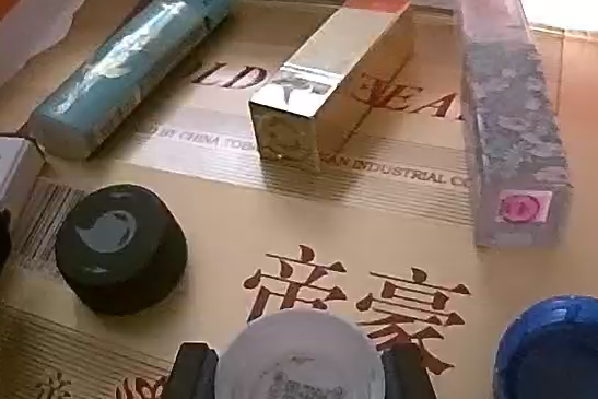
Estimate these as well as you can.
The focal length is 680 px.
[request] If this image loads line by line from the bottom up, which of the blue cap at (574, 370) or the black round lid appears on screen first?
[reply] the blue cap
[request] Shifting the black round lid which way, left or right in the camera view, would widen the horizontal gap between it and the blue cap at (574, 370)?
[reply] left
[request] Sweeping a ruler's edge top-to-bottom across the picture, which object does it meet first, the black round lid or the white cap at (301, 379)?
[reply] the black round lid
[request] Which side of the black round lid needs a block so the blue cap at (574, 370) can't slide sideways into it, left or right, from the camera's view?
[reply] right
